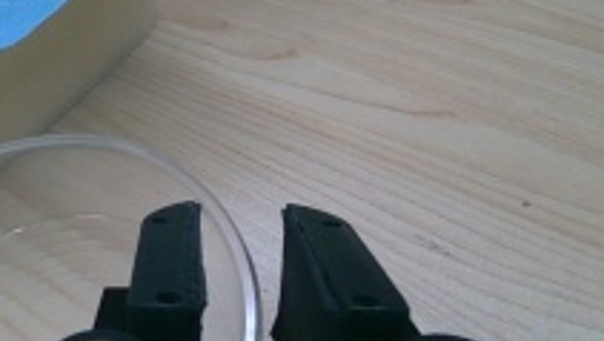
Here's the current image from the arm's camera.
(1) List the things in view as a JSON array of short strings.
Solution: ["black gripper fingers", "clear round dish", "tan container with blue on top", "light wooden surface"]
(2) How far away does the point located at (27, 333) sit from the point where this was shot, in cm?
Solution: Around 18.1cm
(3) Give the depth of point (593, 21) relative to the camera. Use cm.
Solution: Around 27.5cm
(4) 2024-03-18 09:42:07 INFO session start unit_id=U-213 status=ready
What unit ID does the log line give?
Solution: U-213
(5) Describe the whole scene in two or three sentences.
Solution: Two black gripper fingers reach in from the bottom of the view over a light wood-grain surface. A clear round dish with a visible rim sits at the lower left, partly behind the fingers. In the upper left corner is part of a tan or yellowish container with something bright blue at its top.
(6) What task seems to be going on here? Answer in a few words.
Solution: Possibly gripping a clear dish's rim
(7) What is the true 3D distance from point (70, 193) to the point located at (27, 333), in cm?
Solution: Around 5.1cm
